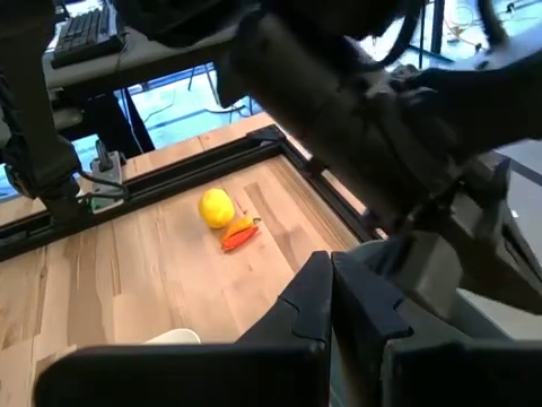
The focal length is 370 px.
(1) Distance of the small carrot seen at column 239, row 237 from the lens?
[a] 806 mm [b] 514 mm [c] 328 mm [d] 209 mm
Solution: [b] 514 mm
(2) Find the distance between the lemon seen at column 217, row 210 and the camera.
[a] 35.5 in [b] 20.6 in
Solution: [b] 20.6 in
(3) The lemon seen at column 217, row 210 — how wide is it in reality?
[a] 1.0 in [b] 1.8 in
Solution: [b] 1.8 in
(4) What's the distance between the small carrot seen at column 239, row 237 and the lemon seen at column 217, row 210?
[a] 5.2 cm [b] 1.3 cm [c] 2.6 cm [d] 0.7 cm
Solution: [a] 5.2 cm
